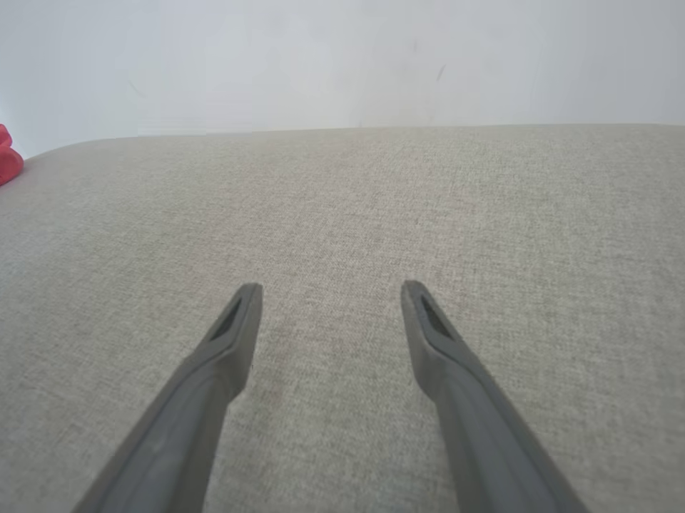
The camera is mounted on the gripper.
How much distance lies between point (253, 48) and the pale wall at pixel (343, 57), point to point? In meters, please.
0.143m.

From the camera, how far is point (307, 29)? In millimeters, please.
463mm.

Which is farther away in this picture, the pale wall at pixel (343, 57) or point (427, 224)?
The pale wall at pixel (343, 57).

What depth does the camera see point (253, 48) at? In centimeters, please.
50.7cm.

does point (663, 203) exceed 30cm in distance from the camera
No.

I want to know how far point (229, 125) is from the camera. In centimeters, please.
60.4cm.

